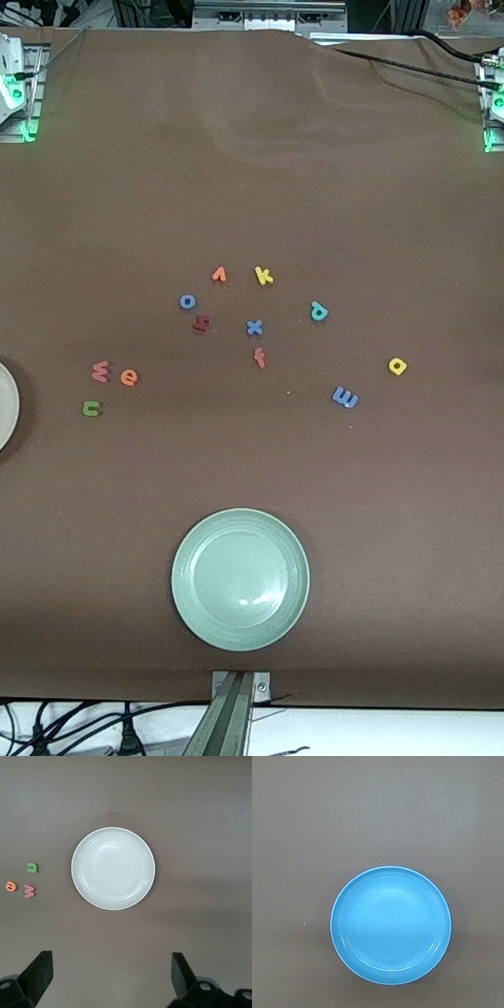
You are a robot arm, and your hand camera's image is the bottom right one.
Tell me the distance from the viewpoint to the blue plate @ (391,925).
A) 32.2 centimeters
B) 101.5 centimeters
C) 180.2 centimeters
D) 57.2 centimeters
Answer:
D
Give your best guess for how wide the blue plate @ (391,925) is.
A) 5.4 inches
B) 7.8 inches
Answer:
B
